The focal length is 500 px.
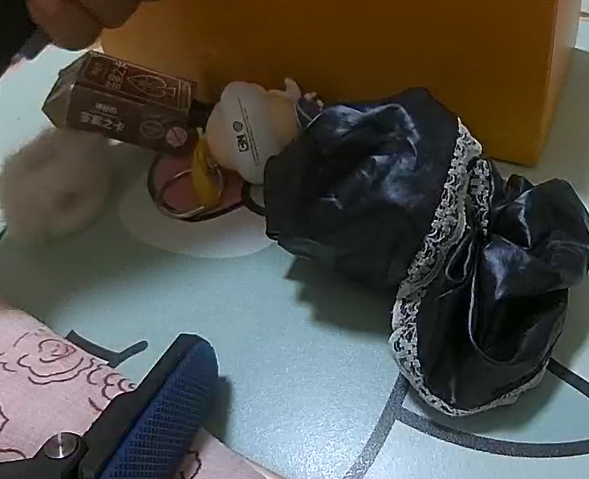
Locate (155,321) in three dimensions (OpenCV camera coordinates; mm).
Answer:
(-44, 26, 149)

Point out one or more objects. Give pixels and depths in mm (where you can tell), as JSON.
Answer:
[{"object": "orange box", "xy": [345, 44], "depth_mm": 164}, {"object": "black lace-trimmed cloth", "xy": [425, 229]}, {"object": "grey fluffy ball", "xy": [52, 185], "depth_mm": 172}, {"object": "pink floral blanket", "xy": [24, 422]}, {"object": "pink ring", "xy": [184, 185]}, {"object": "brown carton", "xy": [120, 104], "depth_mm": 188}]

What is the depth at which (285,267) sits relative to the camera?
0.506 feet

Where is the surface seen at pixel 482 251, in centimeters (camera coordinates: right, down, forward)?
(4.1, 0.3, 10.3)

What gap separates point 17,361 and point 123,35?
0.594ft

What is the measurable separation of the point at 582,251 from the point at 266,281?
0.092m

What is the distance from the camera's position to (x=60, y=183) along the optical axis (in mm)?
173

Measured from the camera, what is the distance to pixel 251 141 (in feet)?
0.543

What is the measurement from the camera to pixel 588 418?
0.317 ft

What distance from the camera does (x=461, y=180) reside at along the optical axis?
0.105 meters

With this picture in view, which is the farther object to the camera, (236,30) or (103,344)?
(236,30)

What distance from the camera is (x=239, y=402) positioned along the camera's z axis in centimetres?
12.4

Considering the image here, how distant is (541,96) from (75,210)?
0.175 m

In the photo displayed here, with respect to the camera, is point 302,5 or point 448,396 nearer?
point 448,396

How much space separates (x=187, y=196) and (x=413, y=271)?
11.2 cm

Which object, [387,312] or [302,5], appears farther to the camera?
[302,5]

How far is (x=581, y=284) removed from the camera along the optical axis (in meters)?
0.124

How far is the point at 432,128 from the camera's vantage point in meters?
0.108
